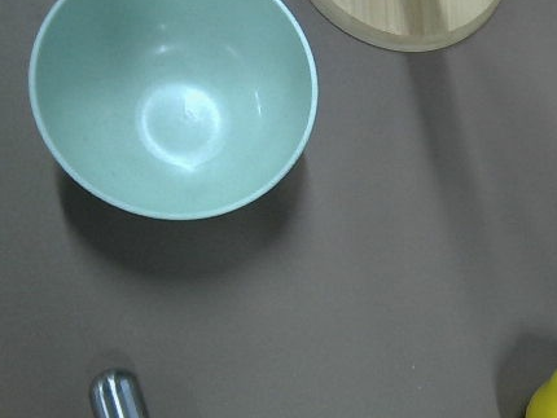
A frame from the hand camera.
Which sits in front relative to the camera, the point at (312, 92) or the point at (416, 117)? the point at (312, 92)
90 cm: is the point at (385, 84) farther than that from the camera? no
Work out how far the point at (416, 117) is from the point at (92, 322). about 22.2 cm
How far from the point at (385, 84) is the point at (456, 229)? about 9.9 cm
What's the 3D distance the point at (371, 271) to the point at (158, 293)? about 12.0 cm
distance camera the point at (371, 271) about 34.6 cm
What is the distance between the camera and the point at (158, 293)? about 33.1 cm
